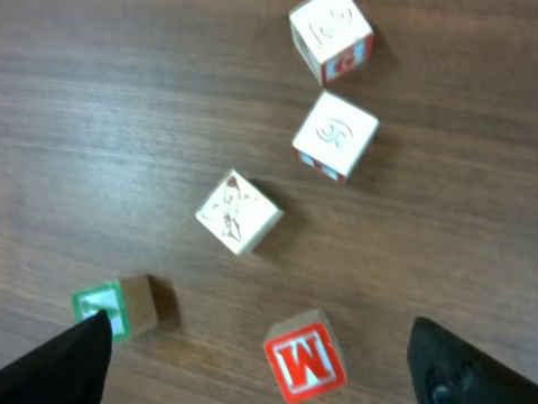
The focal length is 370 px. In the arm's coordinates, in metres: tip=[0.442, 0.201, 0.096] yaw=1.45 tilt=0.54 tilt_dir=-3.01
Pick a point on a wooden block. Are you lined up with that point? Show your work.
Wooden block: pixel (304, 354)
Spot straight below the gripper: (289, 283)
Gap right in the picture ≈ 0.008 m
Gap up in the picture ≈ -0.028 m
Picture right, in the arm's axes = (cos(yaw), sin(yaw)) = (cos(1.45), sin(1.45)) = (0.121, 0.993)
Picture up, in the arm's axes = (-sin(yaw), cos(yaw)) = (-0.993, 0.121)
Move = gap right × picture right + gap up × picture up = 0.008 × (0.121, 0.993) + (-0.028) × (-0.993, 0.121) = (0.029, 0.005) m
Target = tip + move = (0.442, 0.201) + (0.029, 0.005) = (0.471, 0.206) m
Distance to move = √(0.029² + 0.005²) = 0.029 m
Lined up (within 0.02 m)? 0.029 ≥ 0.02, so no
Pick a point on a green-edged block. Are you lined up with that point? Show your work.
Green-edged block: pixel (102, 297)
Spot straight below the gripper: (289, 283)
Gap right in the picture ≈ -0.091 m
Gap up in the picture ≈ -0.006 m
Picture right, in the arm's axes = (cos(yaw), sin(yaw)) = (cos(1.45), sin(1.45)) = (0.121, 0.993)
Picture up, in the arm's axes = (-sin(yaw), cos(yaw)) = (-0.993, 0.121)
Move = gap right × picture right + gap up × picture up = -0.091 × (0.121, 0.993) + (-0.006) × (-0.993, 0.121) = (-0.005, -0.091) m
Target = tip + move = (0.442, 0.201) + (-0.005, -0.091) = (0.437, 0.110) m
Distance to move = √((-0.005)² + (-0.091)²) = 0.091 m
Lined up (within 0.02 m)? 0.091 ≥ 0.02, so no
